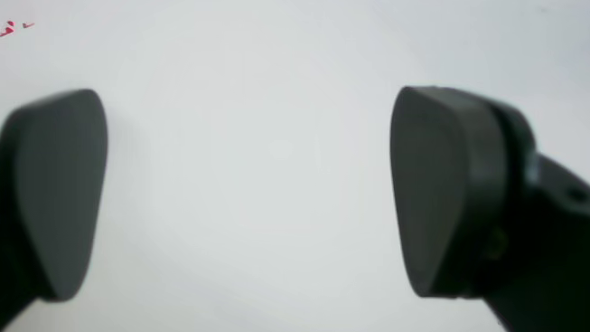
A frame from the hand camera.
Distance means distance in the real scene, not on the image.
Report the point-to-point distance between pixel (348, 71) and pixel (229, 90).
Answer: Roughly 6.8 cm.
distance pixel (224, 13) and pixel (474, 315)
Answer: Roughly 21.4 cm.
More than 60 cm between the camera and pixel (224, 13)? True or false?
Answer: False.
What's the difference between how far pixel (348, 71) is and how far pixel (519, 316) is from the camera?
Answer: Roughly 19.1 cm.
